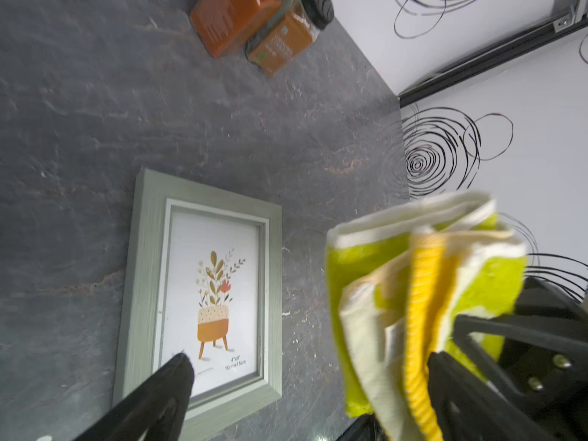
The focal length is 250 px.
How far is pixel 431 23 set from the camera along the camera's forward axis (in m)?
0.569

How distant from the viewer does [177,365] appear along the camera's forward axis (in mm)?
88

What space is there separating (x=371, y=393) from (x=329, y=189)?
0.301m

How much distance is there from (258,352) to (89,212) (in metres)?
0.188

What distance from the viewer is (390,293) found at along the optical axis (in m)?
0.133

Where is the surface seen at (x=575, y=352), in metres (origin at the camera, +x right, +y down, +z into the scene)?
(0.158, 0.069, 0.126)

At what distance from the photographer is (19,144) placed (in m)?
0.161

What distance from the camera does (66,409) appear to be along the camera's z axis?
0.161 metres

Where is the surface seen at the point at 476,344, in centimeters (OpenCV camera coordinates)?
(11.7, 7.4, 14.9)

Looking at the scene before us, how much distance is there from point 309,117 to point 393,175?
1.159 feet

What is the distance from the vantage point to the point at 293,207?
0.335 metres

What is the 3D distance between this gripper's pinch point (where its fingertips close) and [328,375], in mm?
302

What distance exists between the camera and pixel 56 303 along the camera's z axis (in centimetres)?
16.3

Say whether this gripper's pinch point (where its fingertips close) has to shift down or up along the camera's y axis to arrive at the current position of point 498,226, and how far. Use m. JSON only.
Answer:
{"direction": "up", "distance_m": 0.048}

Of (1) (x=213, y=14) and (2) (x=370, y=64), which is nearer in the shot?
(1) (x=213, y=14)

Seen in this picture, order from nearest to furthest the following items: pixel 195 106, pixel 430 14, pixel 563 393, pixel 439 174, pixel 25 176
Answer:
pixel 563 393, pixel 25 176, pixel 195 106, pixel 430 14, pixel 439 174

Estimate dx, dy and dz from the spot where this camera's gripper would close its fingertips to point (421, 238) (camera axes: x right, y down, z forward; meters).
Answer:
(0.062, -0.042, 0.032)

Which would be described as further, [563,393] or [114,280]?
[114,280]

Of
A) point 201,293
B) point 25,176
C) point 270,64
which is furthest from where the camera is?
point 270,64

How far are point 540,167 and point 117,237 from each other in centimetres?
86.9

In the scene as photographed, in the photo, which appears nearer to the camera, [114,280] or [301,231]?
[114,280]

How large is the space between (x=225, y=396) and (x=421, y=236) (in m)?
0.212

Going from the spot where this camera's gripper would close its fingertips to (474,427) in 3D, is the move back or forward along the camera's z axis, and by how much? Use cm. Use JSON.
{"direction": "back", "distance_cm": 2.7}

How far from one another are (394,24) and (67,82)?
0.647 meters

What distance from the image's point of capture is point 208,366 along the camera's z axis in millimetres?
220

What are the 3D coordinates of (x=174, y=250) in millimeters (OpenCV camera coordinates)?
(-98, 24, 211)

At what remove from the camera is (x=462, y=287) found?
0.406ft
